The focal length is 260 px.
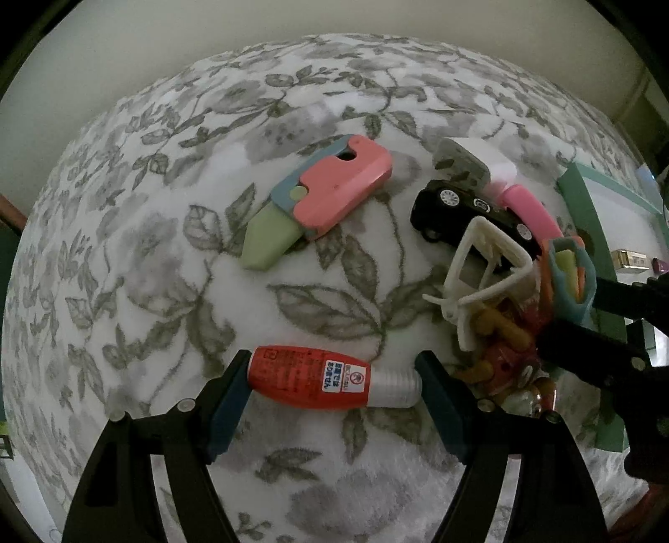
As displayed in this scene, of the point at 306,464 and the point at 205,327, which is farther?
the point at 205,327

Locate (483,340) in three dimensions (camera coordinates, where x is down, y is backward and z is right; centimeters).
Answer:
(2.4, -10.2, 6.9)

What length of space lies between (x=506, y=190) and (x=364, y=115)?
0.389 feet

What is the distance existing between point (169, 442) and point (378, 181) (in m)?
0.152

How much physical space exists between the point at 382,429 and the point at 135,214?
0.731 ft

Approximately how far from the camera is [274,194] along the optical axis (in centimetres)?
13.0

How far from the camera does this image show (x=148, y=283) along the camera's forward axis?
137 millimetres

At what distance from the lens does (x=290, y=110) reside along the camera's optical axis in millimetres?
178

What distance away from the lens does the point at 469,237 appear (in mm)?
92

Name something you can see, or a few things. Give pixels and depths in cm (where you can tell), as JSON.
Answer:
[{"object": "blanket", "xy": [167, 271], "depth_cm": 13.8}, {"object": "white plastic rack", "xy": [484, 275]}, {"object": "black toy car", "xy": [468, 208], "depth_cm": 10.7}, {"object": "white cap", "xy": [395, 388], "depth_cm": 10.0}]

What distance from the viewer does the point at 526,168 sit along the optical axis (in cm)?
15.2

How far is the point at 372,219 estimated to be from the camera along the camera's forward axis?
0.465 ft

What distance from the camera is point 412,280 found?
13.0 centimetres

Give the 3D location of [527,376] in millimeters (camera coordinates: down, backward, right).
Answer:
(39, -84, 85)

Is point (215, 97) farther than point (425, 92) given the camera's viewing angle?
Yes

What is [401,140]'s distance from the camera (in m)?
0.158

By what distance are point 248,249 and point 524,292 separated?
0.134 meters

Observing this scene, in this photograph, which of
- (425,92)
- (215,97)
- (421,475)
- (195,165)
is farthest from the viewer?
(215,97)
